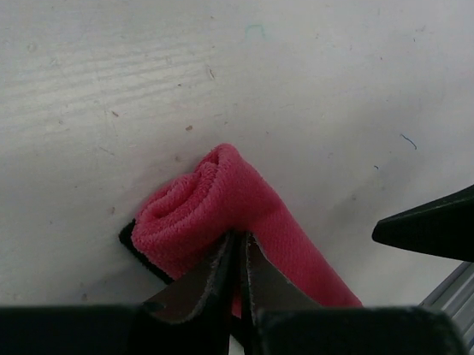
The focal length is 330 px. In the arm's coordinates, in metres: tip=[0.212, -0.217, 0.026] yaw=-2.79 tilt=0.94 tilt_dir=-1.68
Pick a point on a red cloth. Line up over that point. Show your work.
Red cloth: at (223, 196)
Spot straight below the gripper: (216, 229)
Gap right in the picture ≈ -0.013 m, ignoring height (the point only appears right of the landing spot because of the viewpoint)
Gap up in the picture ≈ 0.019 m
Picture right, in the arm's axes = (cos(yaw), sin(yaw)) = (cos(-2.79), sin(-2.79)) = (-0.939, -0.344)
Picture up, in the arm's axes = (-sin(yaw), cos(yaw)) = (0.344, -0.939)
Move = gap right × picture right + gap up × picture up = -0.013 × (-0.939, -0.344) + 0.019 × (0.344, -0.939) = (0.019, -0.013) m
New position = tip + move = (0.212, -0.217) + (0.019, -0.013) = (0.231, -0.230) m
Distance to move = √(0.019² + (-0.013)²) = 0.023 m
Lined up to begin with (within 0.02 m)? 0.023 ≥ 0.02, so no
